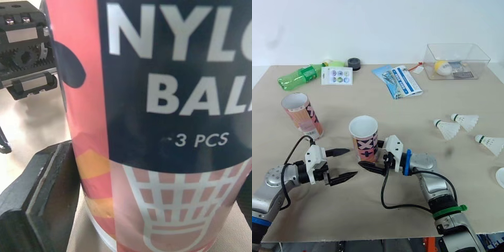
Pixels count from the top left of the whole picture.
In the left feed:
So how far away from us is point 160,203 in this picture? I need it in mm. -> About 60 millimeters
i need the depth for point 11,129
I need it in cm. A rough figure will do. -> About 15 centimeters
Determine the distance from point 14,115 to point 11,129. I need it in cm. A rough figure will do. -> About 2 centimeters
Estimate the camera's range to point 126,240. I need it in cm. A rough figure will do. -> About 8 centimeters
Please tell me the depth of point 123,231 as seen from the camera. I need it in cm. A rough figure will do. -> About 7 centimeters
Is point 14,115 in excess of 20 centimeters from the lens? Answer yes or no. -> No
